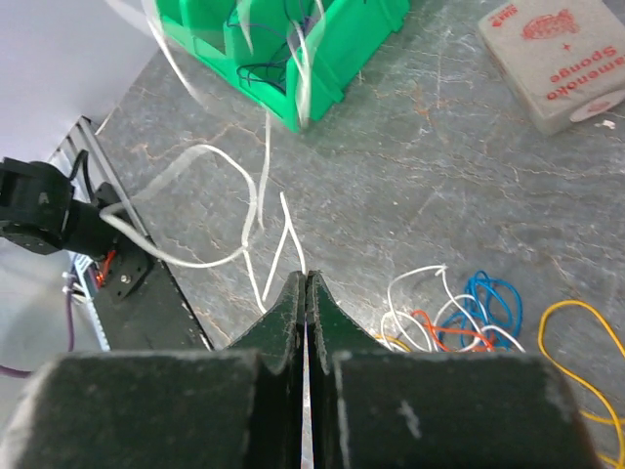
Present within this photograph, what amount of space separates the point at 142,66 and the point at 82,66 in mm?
100

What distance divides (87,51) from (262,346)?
73.4 cm

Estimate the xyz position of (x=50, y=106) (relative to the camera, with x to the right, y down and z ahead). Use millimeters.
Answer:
(-445, -220, 645)

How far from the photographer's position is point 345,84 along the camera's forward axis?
385 millimetres

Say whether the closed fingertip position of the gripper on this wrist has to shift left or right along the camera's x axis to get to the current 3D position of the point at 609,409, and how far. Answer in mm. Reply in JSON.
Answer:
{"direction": "right", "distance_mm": 27}

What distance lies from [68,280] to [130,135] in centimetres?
23.1

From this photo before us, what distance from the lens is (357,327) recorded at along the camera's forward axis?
0.09 meters

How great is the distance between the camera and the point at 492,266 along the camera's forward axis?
0.27m

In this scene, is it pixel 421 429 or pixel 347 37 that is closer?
pixel 421 429

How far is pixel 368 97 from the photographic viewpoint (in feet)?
1.21

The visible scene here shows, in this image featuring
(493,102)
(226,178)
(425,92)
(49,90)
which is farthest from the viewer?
(49,90)

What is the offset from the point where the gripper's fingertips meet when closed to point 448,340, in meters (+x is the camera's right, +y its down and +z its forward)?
(0.100, 0.056, 0.119)

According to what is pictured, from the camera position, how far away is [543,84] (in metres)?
0.26

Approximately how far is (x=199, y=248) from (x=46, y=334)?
0.29 metres

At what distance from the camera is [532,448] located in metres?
0.03

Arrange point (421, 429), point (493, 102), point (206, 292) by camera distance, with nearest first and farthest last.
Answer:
point (421, 429)
point (493, 102)
point (206, 292)

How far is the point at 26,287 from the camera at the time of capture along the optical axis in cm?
59.2

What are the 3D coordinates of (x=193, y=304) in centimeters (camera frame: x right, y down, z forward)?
(-12.4, 7.3, 40.4)

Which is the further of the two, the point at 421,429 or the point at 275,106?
the point at 275,106

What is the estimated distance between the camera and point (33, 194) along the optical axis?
0.40 metres

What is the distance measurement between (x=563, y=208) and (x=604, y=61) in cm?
9.8

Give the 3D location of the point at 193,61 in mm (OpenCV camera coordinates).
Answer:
(-170, -253, 550)

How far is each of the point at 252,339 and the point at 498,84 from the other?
314mm

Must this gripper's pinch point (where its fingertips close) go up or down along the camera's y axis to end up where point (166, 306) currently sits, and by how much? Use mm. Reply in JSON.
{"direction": "down", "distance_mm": 61}

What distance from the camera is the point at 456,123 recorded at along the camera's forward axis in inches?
12.43

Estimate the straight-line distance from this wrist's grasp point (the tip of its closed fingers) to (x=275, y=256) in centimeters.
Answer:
22.1

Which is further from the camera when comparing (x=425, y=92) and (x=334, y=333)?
(x=425, y=92)
